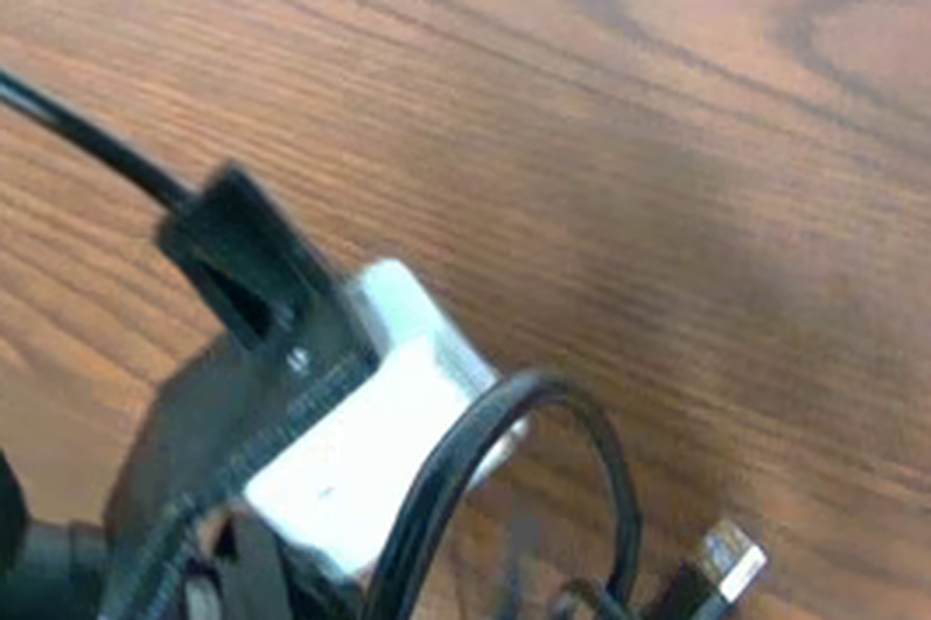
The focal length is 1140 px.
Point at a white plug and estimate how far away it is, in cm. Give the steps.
Location: (330, 488)
Endpoints: (284, 537), (436, 310)
Size in pixels = sqrt((436 - 284)^2 + (537 - 310)^2) = 273 px
True size ≈ 4.7 cm
Distance = focal length * true size / size in pixels = 1140 * 4.7 / 273 = 19.6 cm
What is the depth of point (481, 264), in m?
0.427
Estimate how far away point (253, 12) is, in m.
0.505
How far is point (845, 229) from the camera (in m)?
0.394
